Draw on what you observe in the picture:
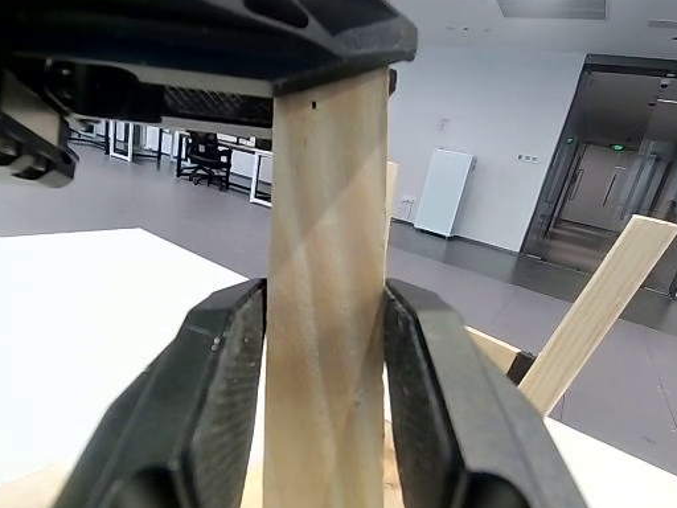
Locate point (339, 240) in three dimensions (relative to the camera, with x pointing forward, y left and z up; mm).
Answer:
(92, 0, 3)

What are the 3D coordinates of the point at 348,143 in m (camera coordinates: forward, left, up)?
(0.091, -0.002, 0.025)

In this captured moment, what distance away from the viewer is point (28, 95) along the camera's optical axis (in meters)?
0.10

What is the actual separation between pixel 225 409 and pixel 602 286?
21.1 cm

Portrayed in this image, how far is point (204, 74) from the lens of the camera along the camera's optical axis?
8.3 cm

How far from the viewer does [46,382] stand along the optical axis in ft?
1.07

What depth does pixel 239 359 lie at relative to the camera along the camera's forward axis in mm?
76

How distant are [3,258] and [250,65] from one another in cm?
62.8

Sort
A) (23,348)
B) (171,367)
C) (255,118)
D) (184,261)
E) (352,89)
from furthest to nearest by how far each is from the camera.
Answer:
1. (184,261)
2. (23,348)
3. (255,118)
4. (352,89)
5. (171,367)

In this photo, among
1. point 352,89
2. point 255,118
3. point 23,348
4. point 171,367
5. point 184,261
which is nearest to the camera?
point 171,367

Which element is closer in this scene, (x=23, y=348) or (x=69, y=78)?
(x=69, y=78)

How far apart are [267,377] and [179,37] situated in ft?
0.24

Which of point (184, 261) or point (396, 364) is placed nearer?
point (396, 364)

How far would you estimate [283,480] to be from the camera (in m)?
0.09

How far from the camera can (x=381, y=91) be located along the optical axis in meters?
0.09

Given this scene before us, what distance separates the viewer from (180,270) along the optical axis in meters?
0.63

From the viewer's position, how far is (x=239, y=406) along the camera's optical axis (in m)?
0.07

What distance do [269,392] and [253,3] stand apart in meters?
0.08

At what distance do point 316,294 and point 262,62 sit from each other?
51 millimetres

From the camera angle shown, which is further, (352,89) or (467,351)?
(352,89)

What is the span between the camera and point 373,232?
92 millimetres

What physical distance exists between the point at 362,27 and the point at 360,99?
0.01m

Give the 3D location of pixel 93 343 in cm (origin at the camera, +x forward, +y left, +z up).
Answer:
(39.4, 24.6, -8.9)
